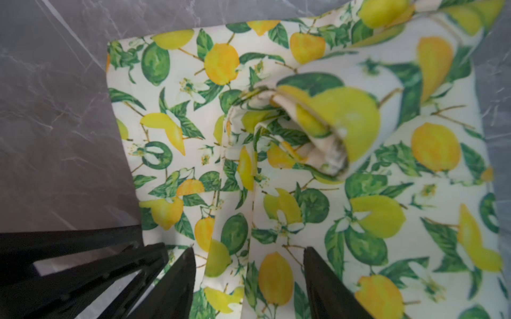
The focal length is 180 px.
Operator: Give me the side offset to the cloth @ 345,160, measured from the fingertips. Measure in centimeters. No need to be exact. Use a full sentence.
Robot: The lateral offset of the cloth @ 345,160 from the gripper fingertips is 3cm to the right.
